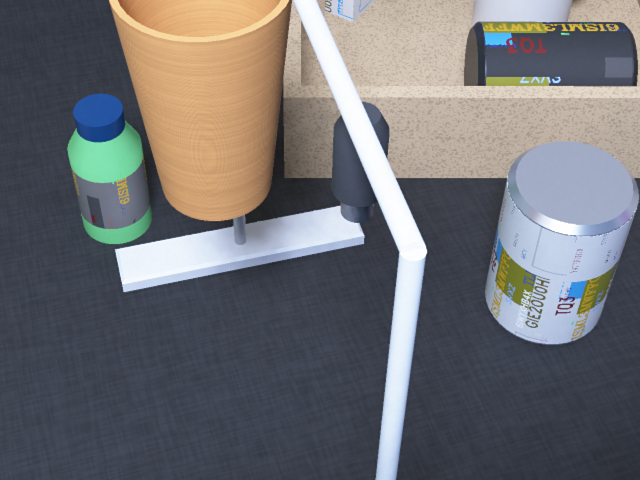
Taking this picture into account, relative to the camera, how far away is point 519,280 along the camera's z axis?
654mm

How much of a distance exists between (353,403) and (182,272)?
5.57 inches

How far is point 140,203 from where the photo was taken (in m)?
0.725

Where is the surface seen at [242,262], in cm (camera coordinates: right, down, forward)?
(-5.0, 1.5, 72.0)

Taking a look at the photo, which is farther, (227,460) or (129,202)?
(129,202)

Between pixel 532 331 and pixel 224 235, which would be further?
pixel 224 235

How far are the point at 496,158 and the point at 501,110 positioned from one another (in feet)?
0.147

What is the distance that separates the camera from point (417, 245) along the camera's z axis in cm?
32.0

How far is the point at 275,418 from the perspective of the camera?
653mm

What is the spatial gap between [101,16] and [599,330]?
468mm

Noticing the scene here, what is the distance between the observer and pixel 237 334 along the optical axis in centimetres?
69.2

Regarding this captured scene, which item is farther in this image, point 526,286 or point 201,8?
point 526,286

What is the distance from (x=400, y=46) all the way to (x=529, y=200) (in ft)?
0.951

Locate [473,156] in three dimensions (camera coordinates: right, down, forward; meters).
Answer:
(0.106, -0.058, 0.768)

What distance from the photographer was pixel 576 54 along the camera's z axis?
0.761 metres

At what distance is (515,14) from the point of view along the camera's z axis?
0.837 m

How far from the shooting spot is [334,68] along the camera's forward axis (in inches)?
14.46
